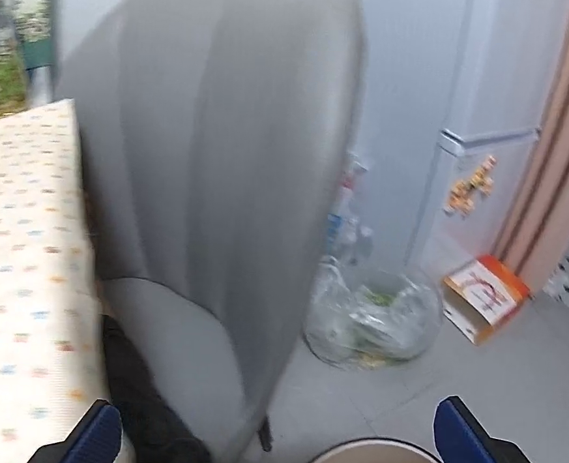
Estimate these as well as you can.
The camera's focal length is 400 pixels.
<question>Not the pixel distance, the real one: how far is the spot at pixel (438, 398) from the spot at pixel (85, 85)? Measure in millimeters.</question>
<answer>Roughly 1056 millimeters.</answer>
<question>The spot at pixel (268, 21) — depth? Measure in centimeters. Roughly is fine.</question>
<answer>Roughly 40 centimeters.</answer>
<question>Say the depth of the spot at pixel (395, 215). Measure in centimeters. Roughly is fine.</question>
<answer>Roughly 106 centimeters.</answer>
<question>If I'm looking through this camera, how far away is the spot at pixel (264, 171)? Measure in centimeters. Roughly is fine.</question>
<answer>Roughly 41 centimeters.</answer>
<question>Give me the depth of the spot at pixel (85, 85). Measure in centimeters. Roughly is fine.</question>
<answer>Roughly 50 centimeters.</answer>
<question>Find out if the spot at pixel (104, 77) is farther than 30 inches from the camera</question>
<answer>No.</answer>
